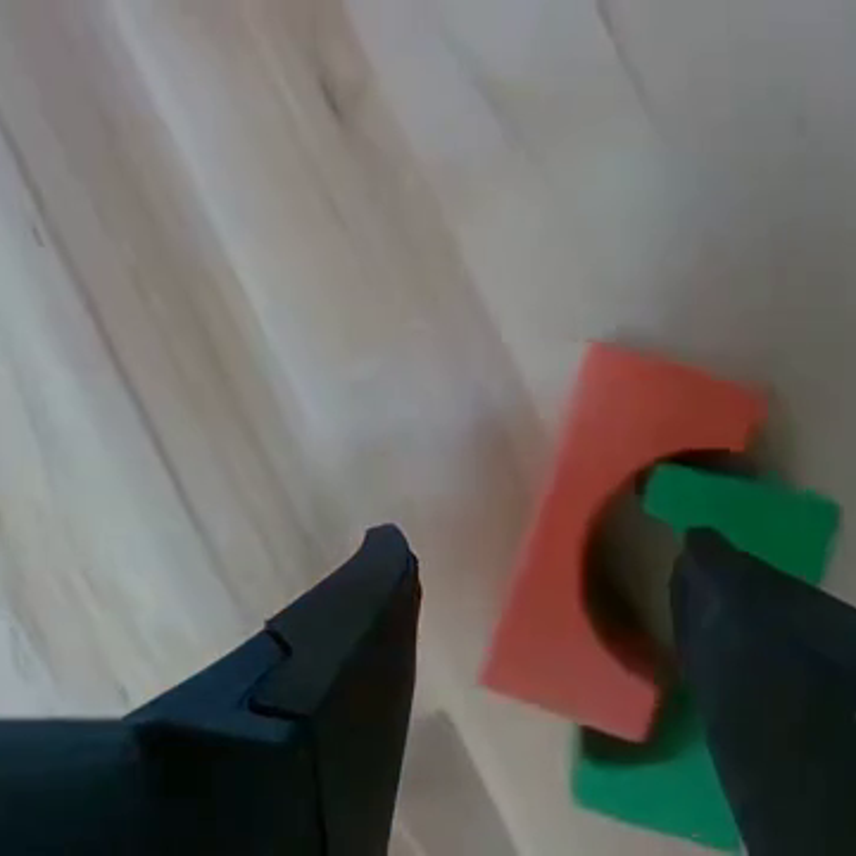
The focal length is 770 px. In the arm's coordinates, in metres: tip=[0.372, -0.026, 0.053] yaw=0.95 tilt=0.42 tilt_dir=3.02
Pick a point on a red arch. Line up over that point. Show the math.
Red arch: pixel (555, 557)
Going straight down, the gripper lands at: (554, 554)
Offset right in the image ≈ 0.000 m
Offset up in the image ≈ 0.000 m
Image right, in the arm's axes = (cos(yaw), sin(yaw)) = (cos(0.95), sin(0.95)) = (0.582, 0.813)
Image up, in the arm's axes = (-sin(yaw), cos(yaw)) = (-0.813, 0.582)
Move = offset right × image right + offset up × image up = 0.000 × (0.582, 0.813) + 0.000 × (-0.813, 0.582) = (0.000, 0.000) m
Goal = tip + move = (0.372, -0.026) + (0.000, 0.000) = (0.372, -0.026) m
Length of the move = √(0.000² + 0.000²) = 0.000 m
Already lined up (within 0.02 m)? 0.000 < 0.02, so yes
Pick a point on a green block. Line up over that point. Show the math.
Green block: pixel (769, 519)
Going straight down, the gripper lands at: (554, 554)
Offset right in the image ≈ 0.033 m
Offset up in the image ≈ 0.007 m
Image right, in the arm's axes = (cos(yaw), sin(yaw)) = (cos(0.95), sin(0.95)) = (0.582, 0.813)
Image up, in the arm's axes = (-sin(yaw), cos(yaw)) = (-0.813, 0.582)
Move = offset right × image right + offset up × image up = 0.033 × (0.582, 0.813) + 0.007 × (-0.813, 0.582) = (0.014, 0.031) m
Goal = tip + move = (0.372, -0.026) + (0.014, 0.031) = (0.386, 0.005) m
Length of the move = √(0.014² + 0.031²) = 0.034 m
Already lined up (within 0.02 m)? 0.034 ≥ 0.02, so no
